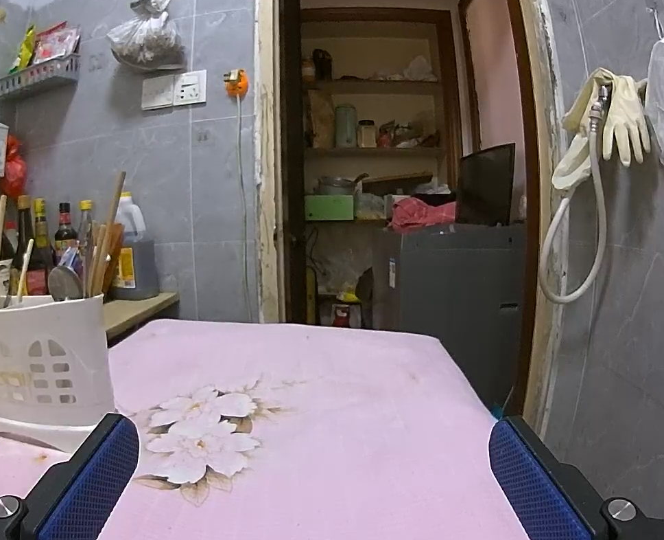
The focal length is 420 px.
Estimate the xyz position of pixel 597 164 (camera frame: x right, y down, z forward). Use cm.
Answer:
(58.7, -24.0, 78.1)

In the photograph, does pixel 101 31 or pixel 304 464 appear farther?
pixel 101 31

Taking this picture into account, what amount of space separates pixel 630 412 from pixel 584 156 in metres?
0.58

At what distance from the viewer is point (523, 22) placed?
3.095ft

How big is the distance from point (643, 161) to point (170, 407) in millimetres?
979

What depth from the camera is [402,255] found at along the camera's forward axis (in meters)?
1.35

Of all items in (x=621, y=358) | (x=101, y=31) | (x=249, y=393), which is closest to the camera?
(x=249, y=393)

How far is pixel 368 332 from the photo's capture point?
0.64 m

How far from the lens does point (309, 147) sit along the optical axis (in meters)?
2.18

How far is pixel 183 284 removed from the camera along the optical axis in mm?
995

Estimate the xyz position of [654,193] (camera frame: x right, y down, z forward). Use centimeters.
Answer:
(67.8, -17.1, 68.6)

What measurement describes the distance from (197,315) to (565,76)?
3.730ft

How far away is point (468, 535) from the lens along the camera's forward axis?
0.672ft

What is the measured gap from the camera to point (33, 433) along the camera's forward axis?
279 millimetres

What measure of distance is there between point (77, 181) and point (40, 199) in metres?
0.12

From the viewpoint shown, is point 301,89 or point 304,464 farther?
point 301,89

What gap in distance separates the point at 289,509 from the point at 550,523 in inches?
8.41

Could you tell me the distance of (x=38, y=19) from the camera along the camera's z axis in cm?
89.9

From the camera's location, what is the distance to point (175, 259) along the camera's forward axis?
987 millimetres

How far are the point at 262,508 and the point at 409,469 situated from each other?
11.0 cm

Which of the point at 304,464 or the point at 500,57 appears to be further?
the point at 500,57

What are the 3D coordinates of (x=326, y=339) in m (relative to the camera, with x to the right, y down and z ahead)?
(-0.007, 0.099, 0.594)

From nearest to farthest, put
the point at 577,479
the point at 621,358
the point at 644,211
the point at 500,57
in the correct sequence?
the point at 577,479, the point at 644,211, the point at 621,358, the point at 500,57
